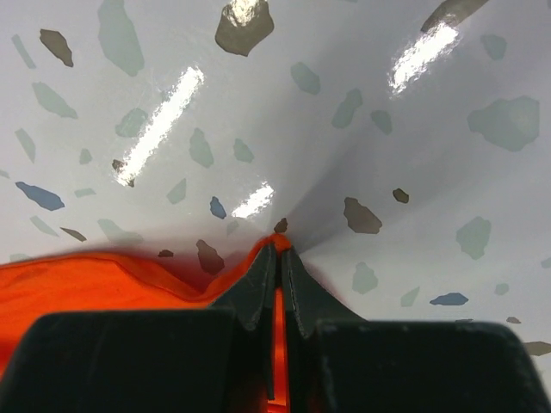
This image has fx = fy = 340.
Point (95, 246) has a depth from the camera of 0.169 m.
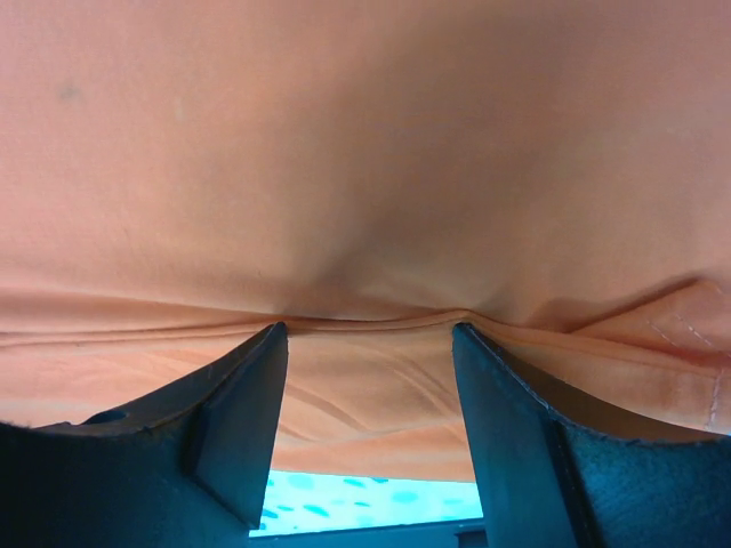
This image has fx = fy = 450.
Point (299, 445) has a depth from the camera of 0.204 m.
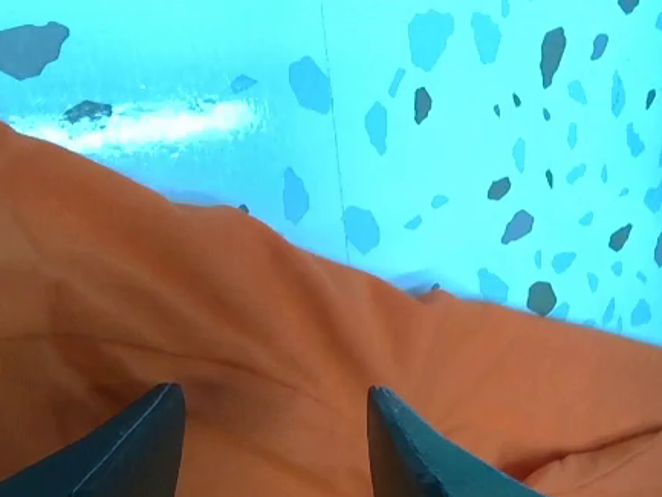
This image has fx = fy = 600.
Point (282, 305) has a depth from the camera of 0.181 m.
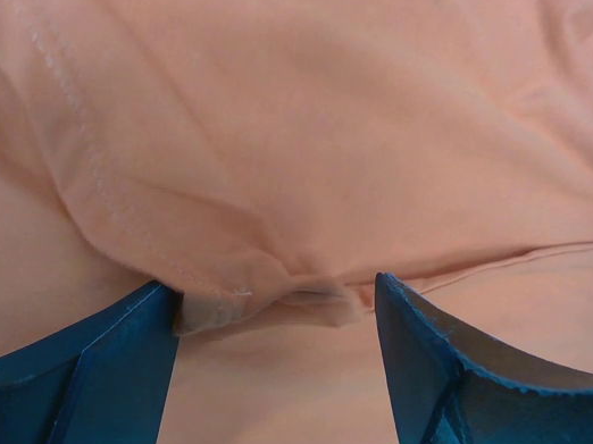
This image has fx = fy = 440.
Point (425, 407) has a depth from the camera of 0.093 m.
